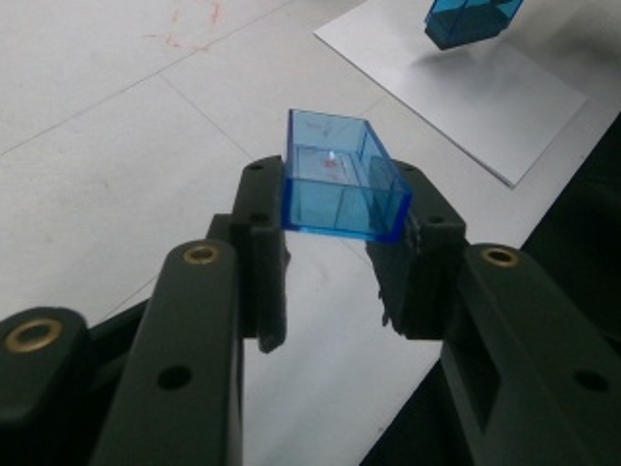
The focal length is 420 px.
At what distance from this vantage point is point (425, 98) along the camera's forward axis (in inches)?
9.86

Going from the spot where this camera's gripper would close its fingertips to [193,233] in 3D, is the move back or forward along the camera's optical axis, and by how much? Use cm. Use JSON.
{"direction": "forward", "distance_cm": 7.8}

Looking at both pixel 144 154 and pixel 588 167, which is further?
pixel 588 167

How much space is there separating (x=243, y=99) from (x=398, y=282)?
0.164 meters

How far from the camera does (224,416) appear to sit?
0.159ft

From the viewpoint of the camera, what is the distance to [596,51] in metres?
0.304

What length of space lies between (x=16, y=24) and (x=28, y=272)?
14.7 cm

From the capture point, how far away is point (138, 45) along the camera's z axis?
9.03 inches

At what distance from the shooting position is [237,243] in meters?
0.085

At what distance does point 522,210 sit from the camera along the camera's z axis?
22.6 centimetres

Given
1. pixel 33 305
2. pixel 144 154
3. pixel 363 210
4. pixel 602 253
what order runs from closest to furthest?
pixel 363 210 < pixel 33 305 < pixel 144 154 < pixel 602 253

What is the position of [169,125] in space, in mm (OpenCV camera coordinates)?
(-71, -54, 209)

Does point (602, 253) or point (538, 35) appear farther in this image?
point (538, 35)

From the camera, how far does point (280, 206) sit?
0.091 m

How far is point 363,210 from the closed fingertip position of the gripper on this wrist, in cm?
1.7

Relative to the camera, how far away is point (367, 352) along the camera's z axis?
17.6 centimetres

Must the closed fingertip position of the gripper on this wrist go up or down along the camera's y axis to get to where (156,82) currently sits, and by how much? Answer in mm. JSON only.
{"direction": "up", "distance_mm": 75}

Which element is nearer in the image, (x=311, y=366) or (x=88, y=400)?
(x=88, y=400)

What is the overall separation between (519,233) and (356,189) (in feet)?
0.522

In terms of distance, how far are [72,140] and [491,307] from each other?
0.649 feet

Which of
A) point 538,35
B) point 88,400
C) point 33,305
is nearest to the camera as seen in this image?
point 88,400

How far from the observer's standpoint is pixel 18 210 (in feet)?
0.572

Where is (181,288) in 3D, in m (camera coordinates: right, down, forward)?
(-0.022, 0.009, 0.070)

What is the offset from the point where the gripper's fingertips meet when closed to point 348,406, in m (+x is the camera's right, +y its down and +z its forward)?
(0.013, 0.072, 0.057)

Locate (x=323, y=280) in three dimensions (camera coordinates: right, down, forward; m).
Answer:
(0.005, 0.021, 0.187)

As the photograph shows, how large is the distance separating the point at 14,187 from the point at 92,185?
0.032 m

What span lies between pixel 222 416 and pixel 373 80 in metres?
0.235
